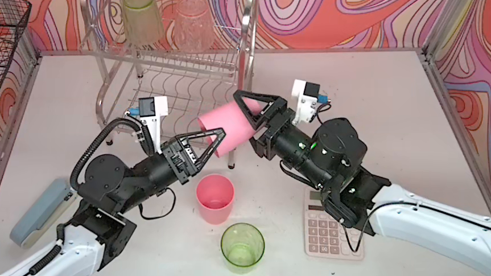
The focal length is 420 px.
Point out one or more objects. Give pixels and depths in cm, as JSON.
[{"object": "clear pink cup", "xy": [192, 18], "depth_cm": 81.2}]
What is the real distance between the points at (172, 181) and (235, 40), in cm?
68.9
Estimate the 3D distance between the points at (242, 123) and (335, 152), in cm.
16.9
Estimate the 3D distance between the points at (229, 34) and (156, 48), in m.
0.23
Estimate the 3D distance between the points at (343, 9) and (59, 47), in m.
0.85
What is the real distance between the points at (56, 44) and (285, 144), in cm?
85.7
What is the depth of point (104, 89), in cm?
96.3
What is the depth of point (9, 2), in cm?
87.1
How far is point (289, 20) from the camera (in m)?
1.21
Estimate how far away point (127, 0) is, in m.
0.83
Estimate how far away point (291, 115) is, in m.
0.67
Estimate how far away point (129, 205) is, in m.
0.64
